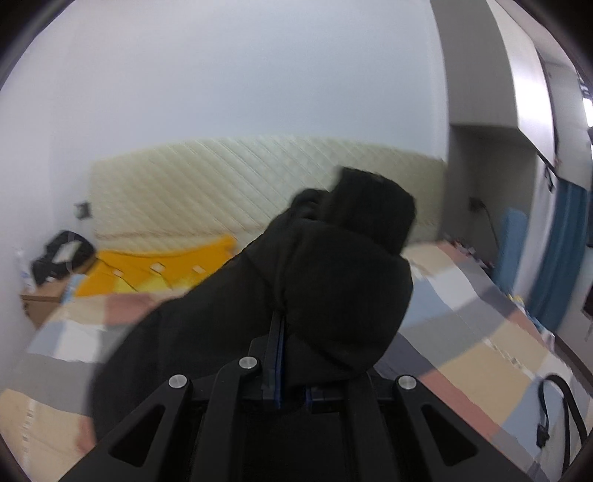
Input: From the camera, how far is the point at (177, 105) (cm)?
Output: 69.3 centimeters
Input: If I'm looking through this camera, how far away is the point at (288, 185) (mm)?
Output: 845 millimeters
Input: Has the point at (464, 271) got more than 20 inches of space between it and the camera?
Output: Yep
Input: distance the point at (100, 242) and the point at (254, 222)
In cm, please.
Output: 73.7 centimeters
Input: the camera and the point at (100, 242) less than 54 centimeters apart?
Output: Nope
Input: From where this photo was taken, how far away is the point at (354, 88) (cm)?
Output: 78.7 centimeters
